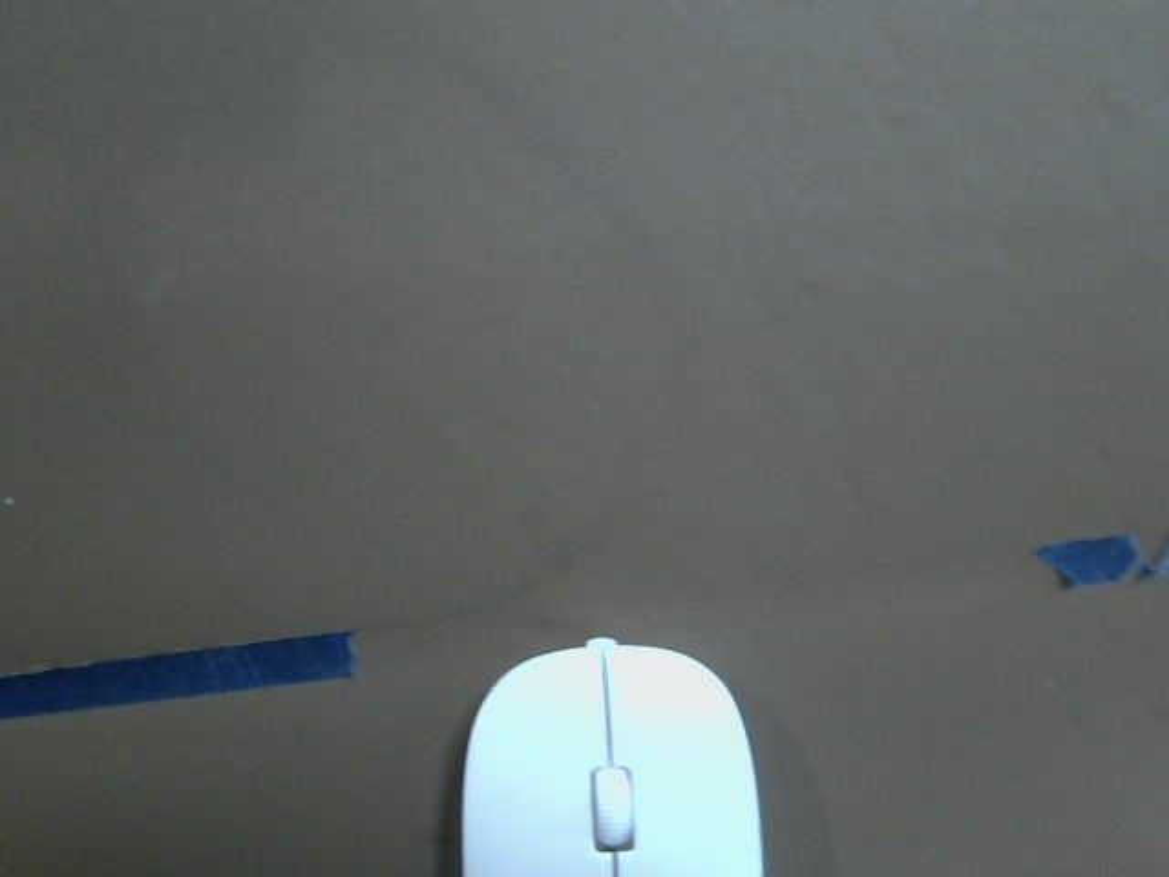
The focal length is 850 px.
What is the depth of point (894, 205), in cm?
16.5
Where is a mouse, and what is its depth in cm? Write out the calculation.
Pixel: (610, 768)
Edges: (466, 757), (751, 757)
Size in the image = 751 - 466 = 285 px
Physical size ≈ 5.3 cm
Distance = focal length × physical size / size in the image = 850 × 5.3 / 285 = 15.8 cm
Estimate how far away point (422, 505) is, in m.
0.17
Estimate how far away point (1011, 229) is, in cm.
16.7
